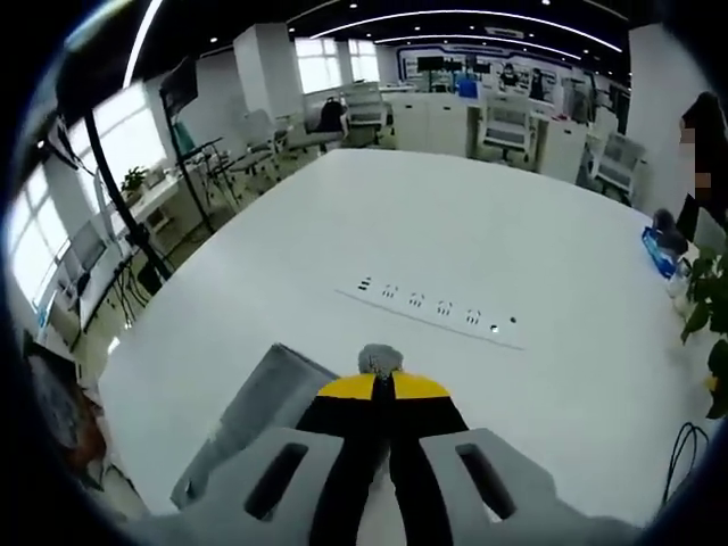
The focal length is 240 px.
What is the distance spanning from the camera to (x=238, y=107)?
3.175m

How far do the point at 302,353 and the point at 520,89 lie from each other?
10.153 ft

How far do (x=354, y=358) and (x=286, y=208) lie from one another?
1.496 feet

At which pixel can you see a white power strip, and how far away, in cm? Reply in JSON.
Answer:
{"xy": [438, 309], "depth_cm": 32.2}

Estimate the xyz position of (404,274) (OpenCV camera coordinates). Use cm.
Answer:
(4.5, 1.3, 37.7)

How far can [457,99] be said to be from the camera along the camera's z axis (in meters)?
2.034

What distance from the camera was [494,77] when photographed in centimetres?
205.3

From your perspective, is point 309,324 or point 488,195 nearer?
point 309,324

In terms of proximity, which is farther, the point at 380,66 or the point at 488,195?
the point at 380,66

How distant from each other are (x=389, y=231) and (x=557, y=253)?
0.339m

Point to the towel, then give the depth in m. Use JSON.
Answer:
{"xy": [264, 404], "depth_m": 0.246}

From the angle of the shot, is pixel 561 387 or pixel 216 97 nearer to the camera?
pixel 561 387

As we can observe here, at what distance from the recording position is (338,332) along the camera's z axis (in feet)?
1.037

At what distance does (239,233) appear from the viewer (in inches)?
21.27

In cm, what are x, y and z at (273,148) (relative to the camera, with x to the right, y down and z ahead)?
(-137.7, -158.9, 274.9)

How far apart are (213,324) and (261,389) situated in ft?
0.554

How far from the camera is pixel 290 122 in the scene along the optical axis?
280.6 centimetres

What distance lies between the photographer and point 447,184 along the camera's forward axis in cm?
57.6

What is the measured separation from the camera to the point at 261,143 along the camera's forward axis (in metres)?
2.704
